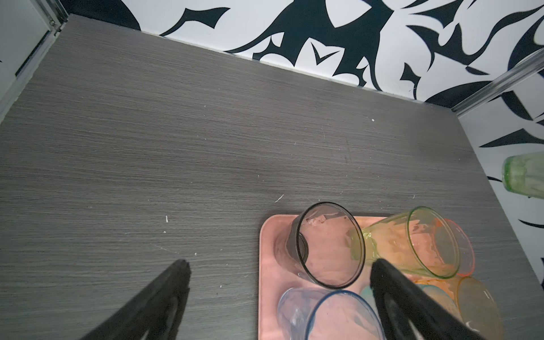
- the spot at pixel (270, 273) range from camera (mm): 303
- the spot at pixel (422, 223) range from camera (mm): 274
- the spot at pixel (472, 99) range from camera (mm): 670
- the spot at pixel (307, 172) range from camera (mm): 403
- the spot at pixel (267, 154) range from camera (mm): 391
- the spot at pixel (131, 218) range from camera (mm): 280
